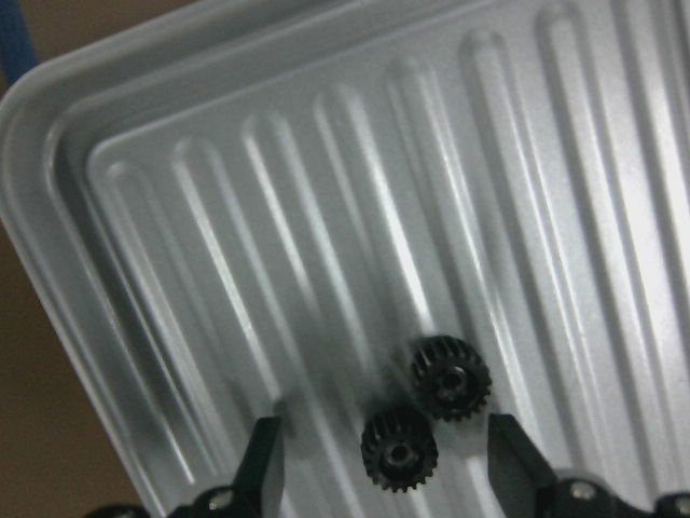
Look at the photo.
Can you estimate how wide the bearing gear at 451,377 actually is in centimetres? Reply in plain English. Maybe 2.1cm.
